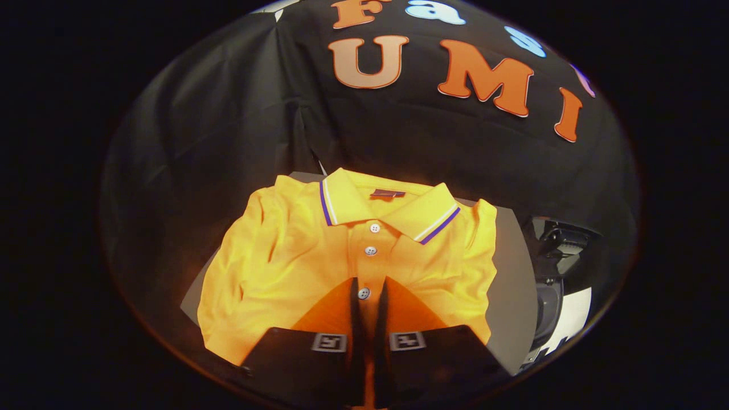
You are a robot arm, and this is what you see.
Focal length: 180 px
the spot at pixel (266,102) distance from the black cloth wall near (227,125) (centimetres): 20.5
